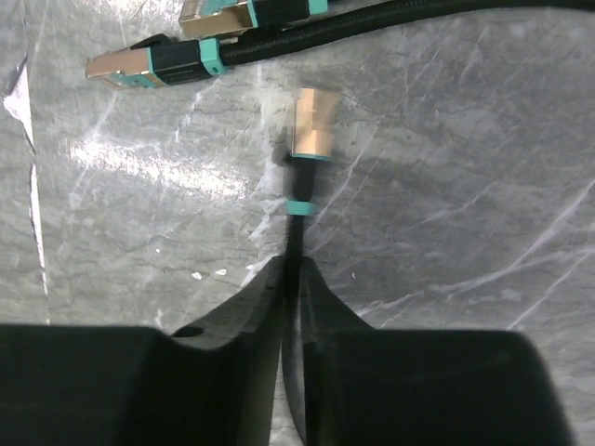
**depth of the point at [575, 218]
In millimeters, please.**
135mm

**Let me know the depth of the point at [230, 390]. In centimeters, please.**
5.3cm

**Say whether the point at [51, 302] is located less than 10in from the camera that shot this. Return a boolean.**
True

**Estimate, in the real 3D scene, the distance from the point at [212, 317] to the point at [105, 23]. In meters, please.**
0.102m

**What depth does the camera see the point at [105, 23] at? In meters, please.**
0.118m

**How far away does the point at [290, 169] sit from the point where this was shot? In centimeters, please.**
13.4cm

